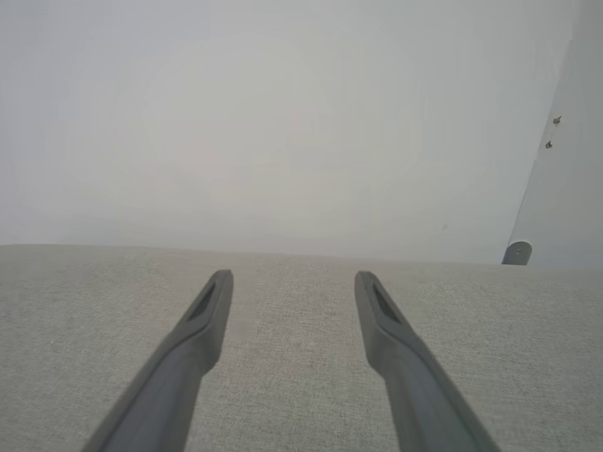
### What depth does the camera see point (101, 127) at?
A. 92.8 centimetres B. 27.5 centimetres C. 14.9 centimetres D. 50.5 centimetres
D. 50.5 centimetres

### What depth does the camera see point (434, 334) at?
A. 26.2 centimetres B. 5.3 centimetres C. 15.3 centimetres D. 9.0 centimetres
A. 26.2 centimetres

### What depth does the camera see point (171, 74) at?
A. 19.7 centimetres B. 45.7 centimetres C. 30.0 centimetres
B. 45.7 centimetres

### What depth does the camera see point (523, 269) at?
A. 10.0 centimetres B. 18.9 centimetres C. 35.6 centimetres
C. 35.6 centimetres

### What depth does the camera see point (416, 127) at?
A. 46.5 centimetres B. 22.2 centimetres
A. 46.5 centimetres

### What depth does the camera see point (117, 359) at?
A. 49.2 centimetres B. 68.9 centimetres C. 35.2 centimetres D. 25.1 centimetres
D. 25.1 centimetres

